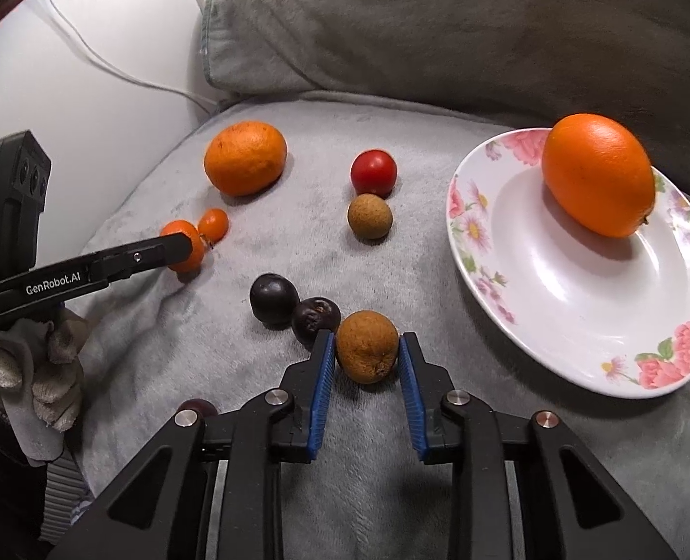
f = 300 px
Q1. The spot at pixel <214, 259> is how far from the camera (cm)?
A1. 20.3 centimeters.

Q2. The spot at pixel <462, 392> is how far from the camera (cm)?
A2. 8.0 centimeters.

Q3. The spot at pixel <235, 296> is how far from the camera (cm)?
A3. 17.9 centimeters.

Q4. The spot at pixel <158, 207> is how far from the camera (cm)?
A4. 27.5 centimeters.

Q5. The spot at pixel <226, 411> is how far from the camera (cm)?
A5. 13.5 centimeters.

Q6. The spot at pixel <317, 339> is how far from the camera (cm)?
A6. 11.6 centimeters.

